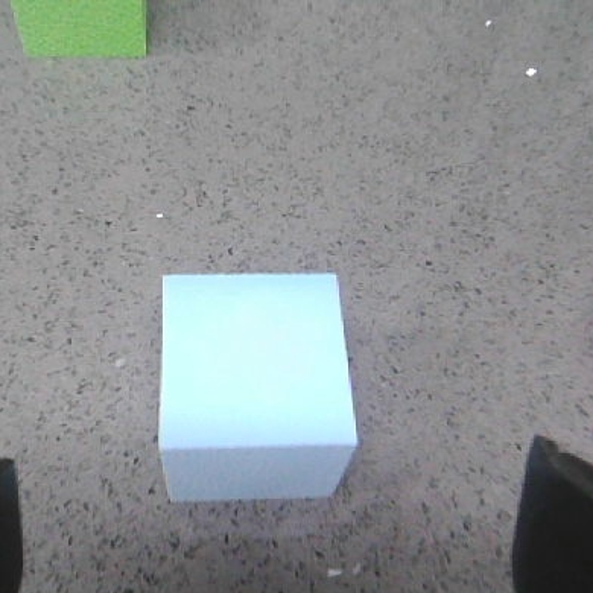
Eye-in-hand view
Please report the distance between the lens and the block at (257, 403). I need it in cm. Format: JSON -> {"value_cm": 23}
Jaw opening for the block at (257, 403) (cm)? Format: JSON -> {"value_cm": 6}
